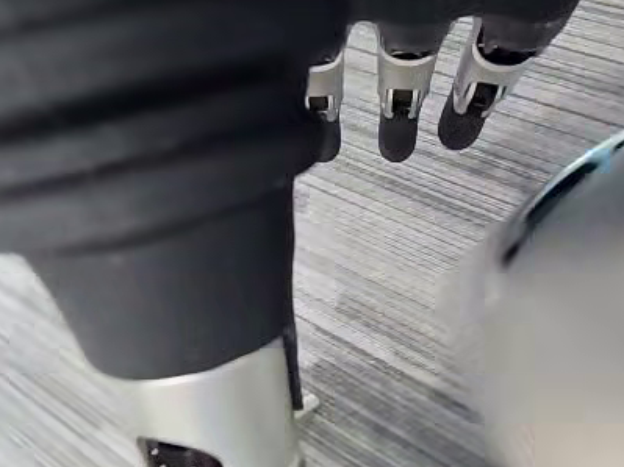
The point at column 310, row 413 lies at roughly 26.7 inches from the camera.
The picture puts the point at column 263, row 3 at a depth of 1.8 inches.
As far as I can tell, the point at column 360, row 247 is 26.3 inches from the camera.
